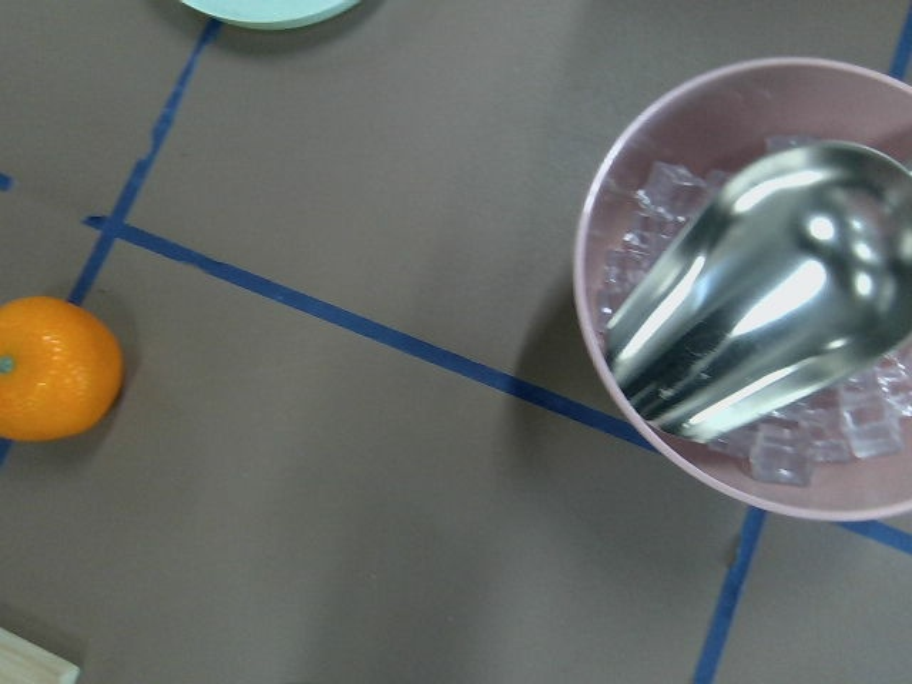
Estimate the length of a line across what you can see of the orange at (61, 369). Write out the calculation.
Actual size ≈ 7.3 cm
Edges: (61, 299), (61, 436)
Size in pixels = 436 - 299 = 137 px
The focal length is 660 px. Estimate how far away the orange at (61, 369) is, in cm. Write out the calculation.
Depth = focal length * actual size / size in pixels = 660 * 7.3 / 137 = 35.2 cm
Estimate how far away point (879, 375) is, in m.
0.321
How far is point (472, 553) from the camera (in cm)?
36.1
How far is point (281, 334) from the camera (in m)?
0.384
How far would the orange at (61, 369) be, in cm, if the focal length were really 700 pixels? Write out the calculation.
Depth = focal length * actual size / size in pixels = 700 * 7.3 / 137 = 37.3 cm
